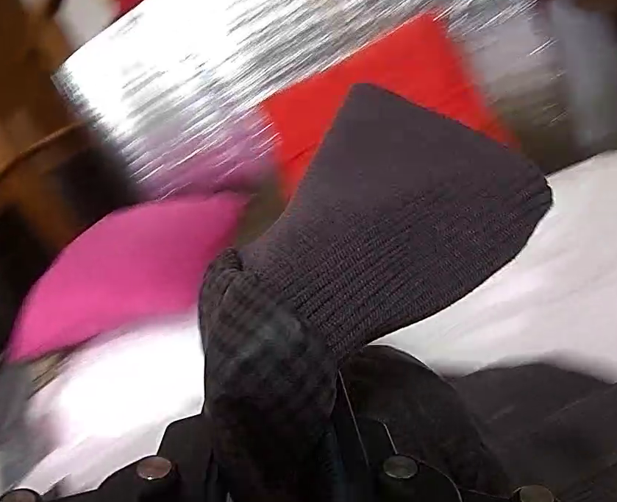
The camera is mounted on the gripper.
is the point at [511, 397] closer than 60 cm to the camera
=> yes
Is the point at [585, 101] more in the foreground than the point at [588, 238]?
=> no
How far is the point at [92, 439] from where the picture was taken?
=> approximately 61 cm
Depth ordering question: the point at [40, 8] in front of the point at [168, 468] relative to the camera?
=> no
